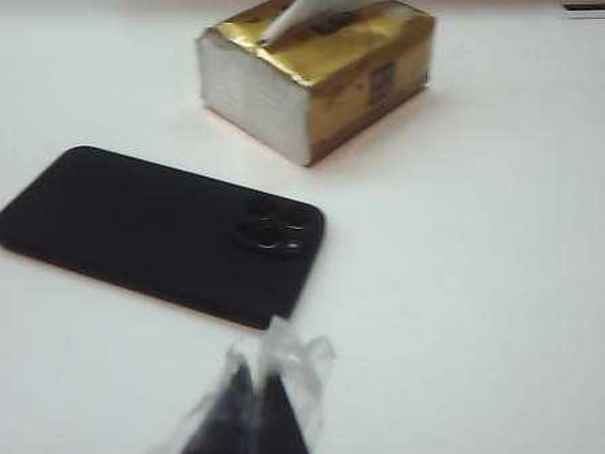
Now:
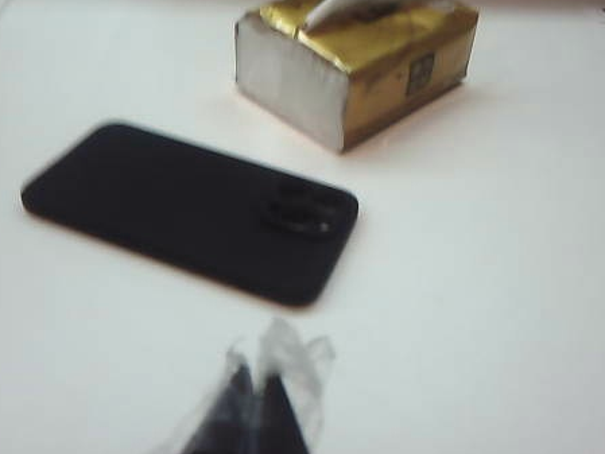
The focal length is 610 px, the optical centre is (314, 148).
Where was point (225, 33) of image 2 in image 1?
[190, 46]
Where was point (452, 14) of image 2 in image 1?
[409, 21]
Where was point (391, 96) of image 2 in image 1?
[354, 107]
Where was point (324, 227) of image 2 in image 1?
[292, 244]
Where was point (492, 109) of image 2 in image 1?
[455, 113]
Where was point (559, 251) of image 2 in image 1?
[521, 253]
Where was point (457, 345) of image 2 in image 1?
[424, 354]
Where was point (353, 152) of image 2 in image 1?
[321, 165]
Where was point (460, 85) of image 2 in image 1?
[422, 90]
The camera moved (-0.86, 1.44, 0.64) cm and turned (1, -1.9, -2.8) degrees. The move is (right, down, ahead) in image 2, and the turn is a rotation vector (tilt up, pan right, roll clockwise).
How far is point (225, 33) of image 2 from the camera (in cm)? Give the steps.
Match in image 1: (190, 46)
Lens distortion: small
Corrected for the turn = (190, 46) rotated by (-1, 1.9, 2.8) degrees = (216, 52)
Shift in y = 52 − 33 = 19 px
Pixels from centre = 52 − 148 = -96 px
Depth = (focal length × move down − pixels from centre × move ahead) ÷ shift = (610 × 1.44 − (-96) × 0.64) ÷ 19 = (878.4 − (-61.44)) ÷ 19 = 939.84 ÷ 19 = 49.5 cm
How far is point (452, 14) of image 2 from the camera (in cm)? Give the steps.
Match in image 1: (409, 21)
Lens distortion: small
Corrected for the turn = (409, 21) rotated by (-1, 1.9, 2.8) degrees = (435, 37)
Shift in y = 37 − 14 = 23 px
Pixels from centre = 37 − 148 = -111 px
Depth = (focal length × move down − pixels from centre × move ahead) ÷ shift = (610 × 1.44 − (-111) × 0.64) ÷ 23 = (878.4 − (-71.04)) ÷ 23 = 949.44 ÷ 23 = 41.3 cm
